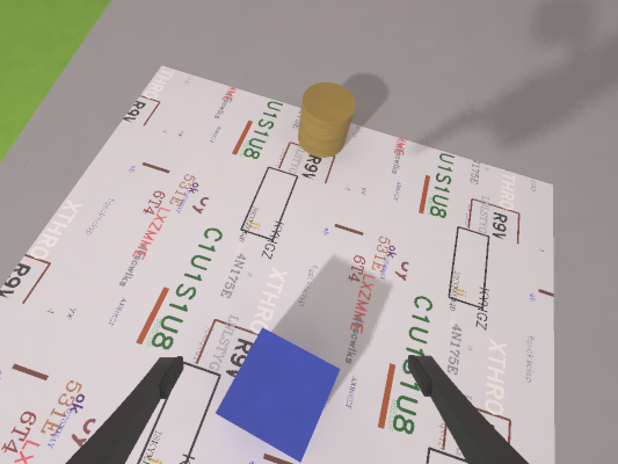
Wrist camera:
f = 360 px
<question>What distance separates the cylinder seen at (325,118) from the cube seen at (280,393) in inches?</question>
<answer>~8.6 in</answer>
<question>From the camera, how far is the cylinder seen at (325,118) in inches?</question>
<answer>~12.1 in</answer>
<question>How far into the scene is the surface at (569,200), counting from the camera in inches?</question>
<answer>~14.2 in</answer>
